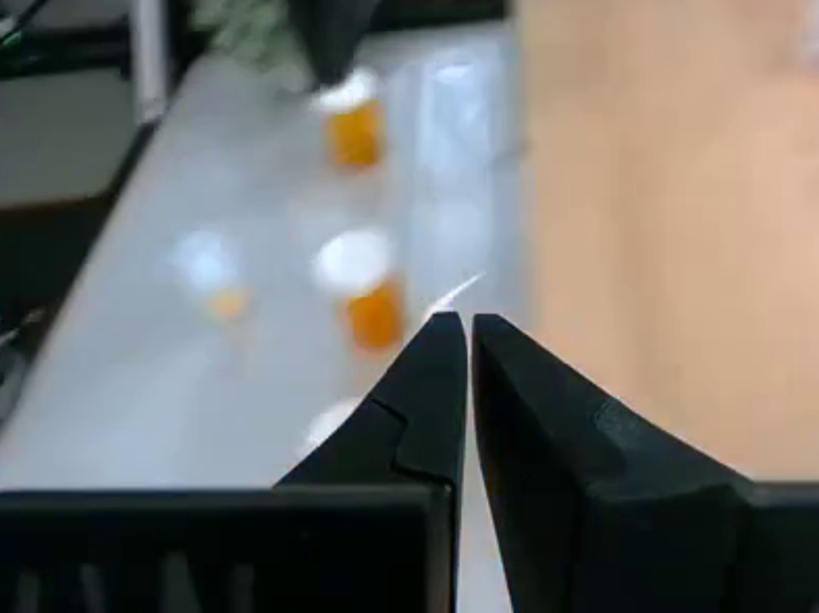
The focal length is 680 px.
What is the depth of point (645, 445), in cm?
6.5
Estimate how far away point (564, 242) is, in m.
0.272
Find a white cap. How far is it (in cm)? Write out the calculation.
Pixel: (352, 262)
Opposite edges: (314, 263), (391, 263)
Apparent size = 391 - 314 = 77 px
Physical size: about 4.8 cm
Distance from the camera = focal length * physical size / apparent size = 680 * 4.8 / 77 = 42.4 cm
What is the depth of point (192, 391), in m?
0.431
